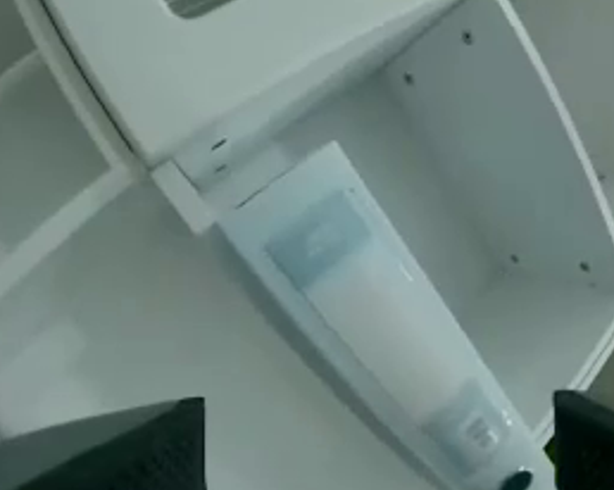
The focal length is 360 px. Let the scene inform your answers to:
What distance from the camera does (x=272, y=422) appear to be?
496 mm

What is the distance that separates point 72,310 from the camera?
0.43 meters

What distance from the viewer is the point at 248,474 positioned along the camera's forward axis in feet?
1.62

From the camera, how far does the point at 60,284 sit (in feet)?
1.39

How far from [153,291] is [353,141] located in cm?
32.8

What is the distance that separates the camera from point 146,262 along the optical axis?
444 mm

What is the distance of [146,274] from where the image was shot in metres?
0.45

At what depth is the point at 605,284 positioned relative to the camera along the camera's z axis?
35.7 cm

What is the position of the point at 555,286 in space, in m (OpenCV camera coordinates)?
(0.349, 0.065, 0.433)

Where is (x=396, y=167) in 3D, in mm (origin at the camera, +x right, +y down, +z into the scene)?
(128, -113, 504)

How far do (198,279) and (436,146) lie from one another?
1.238 feet

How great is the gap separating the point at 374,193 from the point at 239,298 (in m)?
0.23

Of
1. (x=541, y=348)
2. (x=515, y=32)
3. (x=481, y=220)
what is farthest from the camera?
(x=481, y=220)

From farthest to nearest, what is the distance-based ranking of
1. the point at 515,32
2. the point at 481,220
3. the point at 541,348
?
the point at 481,220 → the point at 541,348 → the point at 515,32

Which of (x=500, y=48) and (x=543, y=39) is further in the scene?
(x=543, y=39)

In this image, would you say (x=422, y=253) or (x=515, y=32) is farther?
(x=422, y=253)

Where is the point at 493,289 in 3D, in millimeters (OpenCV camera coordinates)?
(302, 77, 536)

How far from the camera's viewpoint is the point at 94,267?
430 mm

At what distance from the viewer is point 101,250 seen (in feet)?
1.42

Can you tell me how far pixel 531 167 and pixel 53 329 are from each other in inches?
24.18

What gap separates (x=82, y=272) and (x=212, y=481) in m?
0.34

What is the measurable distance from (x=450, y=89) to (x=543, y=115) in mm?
127

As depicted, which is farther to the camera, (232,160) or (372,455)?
(372,455)
